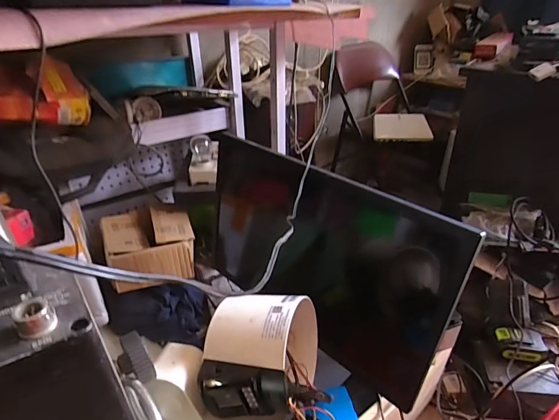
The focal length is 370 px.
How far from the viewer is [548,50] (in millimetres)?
1074

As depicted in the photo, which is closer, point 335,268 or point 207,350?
point 207,350

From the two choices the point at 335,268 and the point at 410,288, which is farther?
the point at 335,268

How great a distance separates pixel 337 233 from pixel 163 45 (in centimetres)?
84.2

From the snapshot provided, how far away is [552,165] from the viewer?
1128 millimetres

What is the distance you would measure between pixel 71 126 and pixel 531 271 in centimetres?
123.9

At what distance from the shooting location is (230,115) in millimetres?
1204

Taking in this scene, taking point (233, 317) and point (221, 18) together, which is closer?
point (233, 317)

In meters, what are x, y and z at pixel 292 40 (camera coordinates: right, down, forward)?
(0.038, -0.430, 0.985)

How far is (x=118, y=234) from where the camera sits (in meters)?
0.953

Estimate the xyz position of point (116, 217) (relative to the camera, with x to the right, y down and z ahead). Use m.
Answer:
(-0.436, 0.026, 1.019)

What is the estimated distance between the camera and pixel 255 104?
46.55 inches

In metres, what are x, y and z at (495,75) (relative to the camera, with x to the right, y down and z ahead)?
(0.612, -0.373, 1.038)

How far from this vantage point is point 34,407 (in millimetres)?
122

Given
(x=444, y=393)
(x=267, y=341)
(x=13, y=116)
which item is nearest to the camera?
(x=267, y=341)

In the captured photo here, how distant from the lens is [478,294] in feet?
3.338

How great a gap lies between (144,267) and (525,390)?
99.2 cm

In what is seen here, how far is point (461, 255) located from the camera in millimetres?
1040

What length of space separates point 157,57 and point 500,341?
1.348m

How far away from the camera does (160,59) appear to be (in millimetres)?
1308

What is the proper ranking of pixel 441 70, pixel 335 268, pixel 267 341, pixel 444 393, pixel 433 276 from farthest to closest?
pixel 441 70 > pixel 335 268 > pixel 444 393 > pixel 433 276 > pixel 267 341

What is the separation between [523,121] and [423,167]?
2.668 feet

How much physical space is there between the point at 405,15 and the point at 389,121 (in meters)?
0.695
